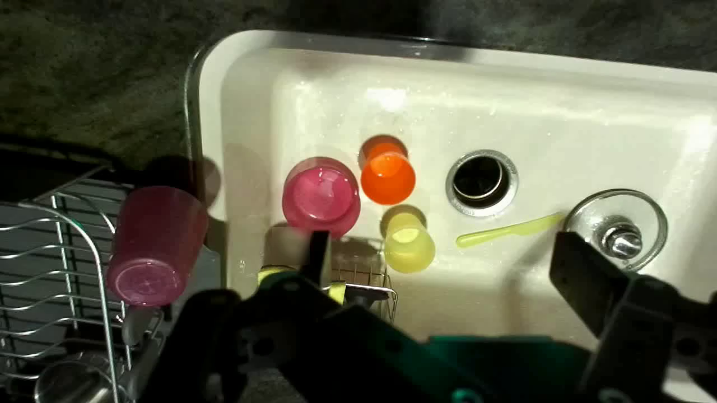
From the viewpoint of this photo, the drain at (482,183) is 669 millimeters away.
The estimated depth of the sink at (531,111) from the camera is 597 millimeters.
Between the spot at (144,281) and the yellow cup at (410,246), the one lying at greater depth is the yellow cup at (410,246).
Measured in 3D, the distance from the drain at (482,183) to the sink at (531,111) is 134 millimeters.
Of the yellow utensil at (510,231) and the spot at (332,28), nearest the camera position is the spot at (332,28).
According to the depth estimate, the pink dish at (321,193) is 659 millimeters from the camera.
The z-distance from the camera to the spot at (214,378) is 86 millimeters.
